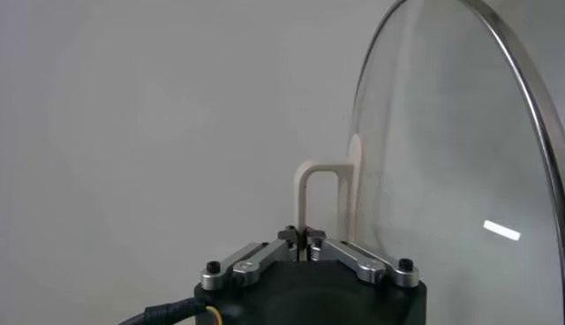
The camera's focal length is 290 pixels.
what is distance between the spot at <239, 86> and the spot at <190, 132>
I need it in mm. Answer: Approximately 129 mm
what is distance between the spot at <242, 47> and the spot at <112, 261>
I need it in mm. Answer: Approximately 497 mm
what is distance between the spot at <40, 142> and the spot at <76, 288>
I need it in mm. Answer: Approximately 297 mm
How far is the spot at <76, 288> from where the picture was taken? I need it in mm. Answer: Approximately 584 mm
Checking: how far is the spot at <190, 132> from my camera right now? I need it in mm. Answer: Approximately 562 mm
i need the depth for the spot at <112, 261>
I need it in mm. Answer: Approximately 581 mm
